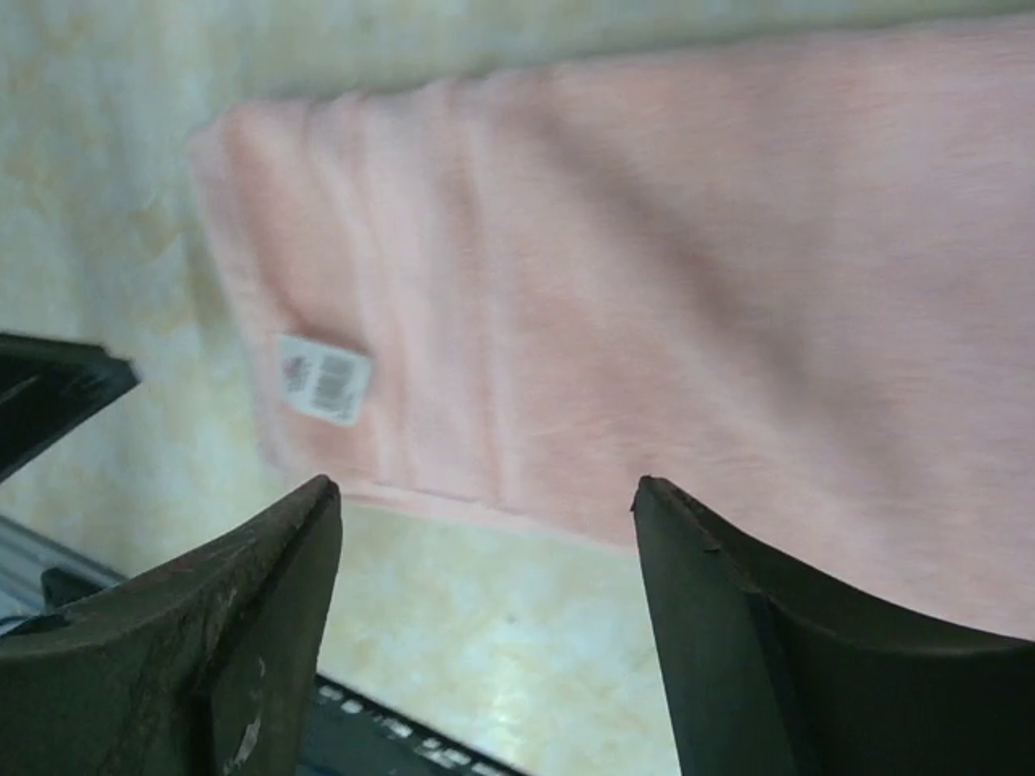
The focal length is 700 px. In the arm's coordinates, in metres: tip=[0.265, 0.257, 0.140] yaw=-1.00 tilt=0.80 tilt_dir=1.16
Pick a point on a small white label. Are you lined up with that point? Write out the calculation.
Small white label: at (327, 372)
Going straight down, the gripper lands at: (653, 392)
Gap right in the image ≈ -0.138 m
Gap up in the image ≈ -0.005 m (as if seen from straight overhead; perspective puts the point's pixel above the landing spot)
Image right, in the arm's axes = (cos(yaw), sin(yaw)) = (cos(-1.00), sin(-1.00)) = (0.540, -0.841)
Image up, in the arm's axes = (-sin(yaw), cos(yaw)) = (0.841, 0.540)
Move = gap right × image right + gap up × image up = -0.138 × (0.540, -0.841) + (-0.005) × (0.841, 0.540) = (-0.079, 0.113) m
New position = tip + move = (0.265, 0.257) + (-0.079, 0.113) = (0.186, 0.370) m
Distance to move = √((-0.079)² + 0.113²) = 0.138 m
Lined up (within 0.02 m)? 0.138 ≥ 0.02, so no
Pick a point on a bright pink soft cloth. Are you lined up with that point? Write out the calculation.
Bright pink soft cloth: at (785, 274)
Going straight down, the gripper lands at: (653, 392)
Gap right in the image ≈ 0.039 m
Gap up in the image ≈ 0.042 m
Image right, in the arm's axes = (cos(yaw), sin(yaw)) = (cos(-1.00), sin(-1.00)) = (0.540, -0.841)
Image up, in the arm's axes = (-sin(yaw), cos(yaw)) = (0.841, 0.540)
Move = gap right × image right + gap up × image up = 0.039 × (0.540, -0.841) + 0.042 × (0.841, 0.540) = (0.056, -0.010) m
New position = tip + move = (0.265, 0.257) + (0.056, -0.010) = (0.321, 0.247) m
Distance to move = √(0.056² + (-0.010)²) = 0.057 m
Lined up (within 0.02 m)? 0.057 ≥ 0.02, so no
